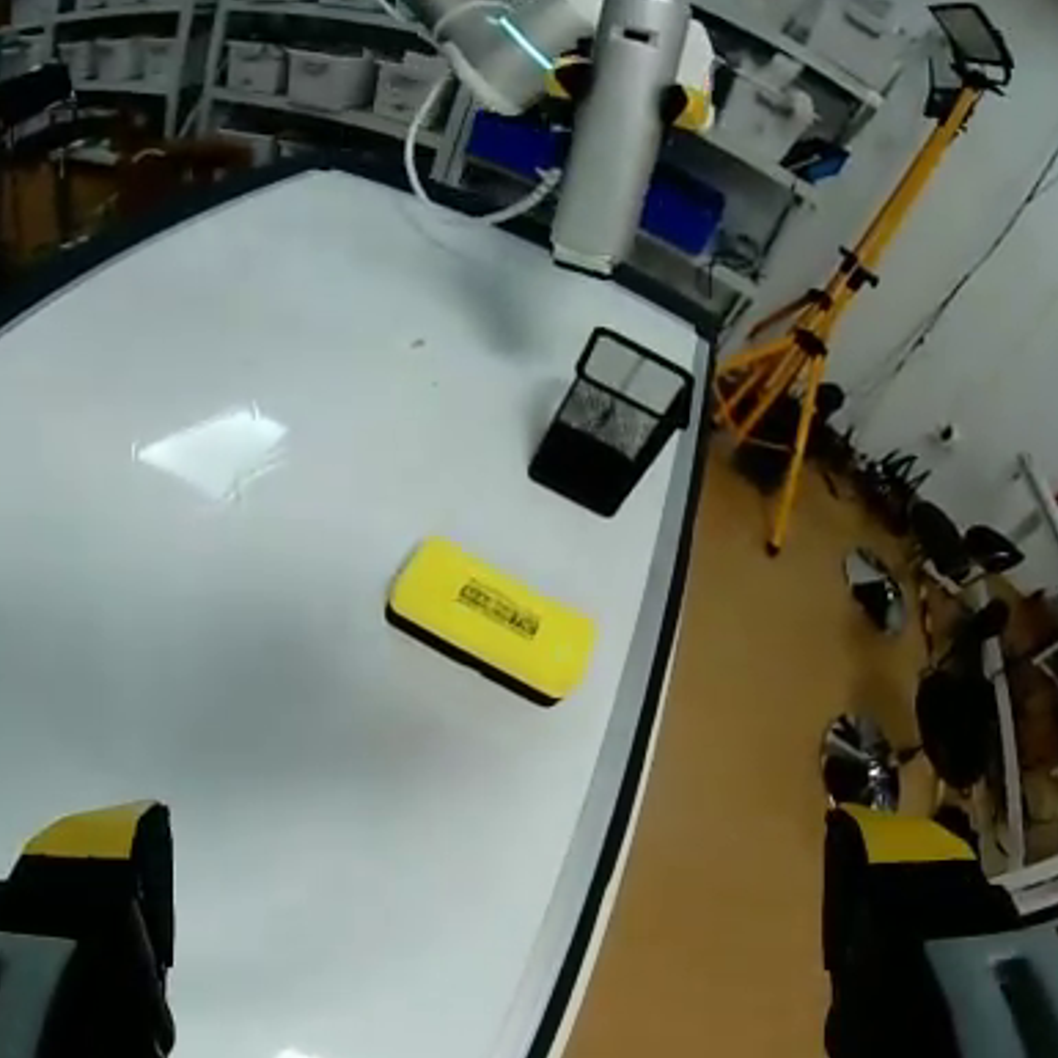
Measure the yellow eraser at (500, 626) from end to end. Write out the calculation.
Actual size: about 11.0 cm
Endpoints: (403, 573), (583, 673)
Size in the image = sqrt((583 - 403)^2 + (673 - 573)^2) = 206 px
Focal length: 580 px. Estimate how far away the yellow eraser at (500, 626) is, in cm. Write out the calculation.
Depth = focal length * actual size / size in the image = 580 * 11.0 / 206 = 31.0 cm
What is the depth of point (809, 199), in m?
1.34
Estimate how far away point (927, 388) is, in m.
2.00
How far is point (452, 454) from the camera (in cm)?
40.2
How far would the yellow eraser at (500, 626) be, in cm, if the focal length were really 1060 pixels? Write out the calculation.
Depth = focal length * actual size / size in the image = 1060 * 11.0 / 206 = 56.6 cm
